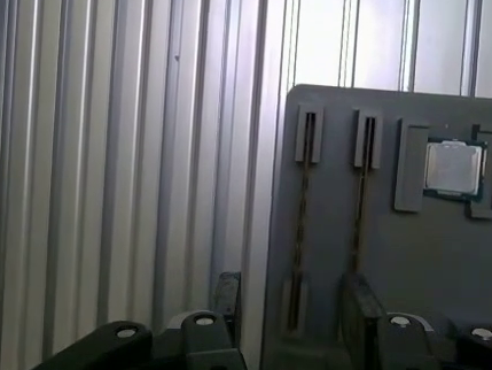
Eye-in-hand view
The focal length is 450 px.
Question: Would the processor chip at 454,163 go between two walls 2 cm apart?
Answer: no

